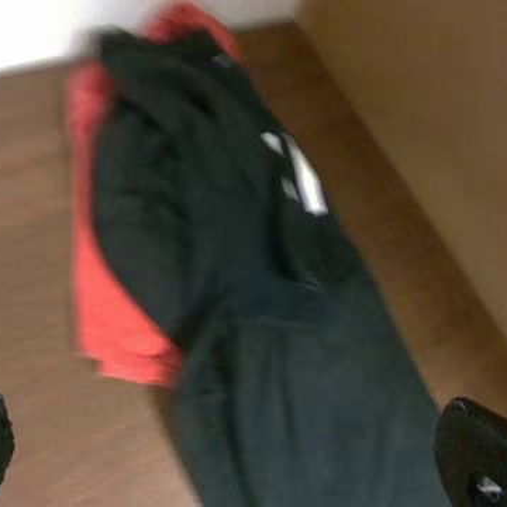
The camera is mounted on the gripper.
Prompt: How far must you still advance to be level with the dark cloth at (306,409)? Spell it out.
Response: Twenty-two centimetres

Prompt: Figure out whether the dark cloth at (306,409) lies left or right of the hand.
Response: Right

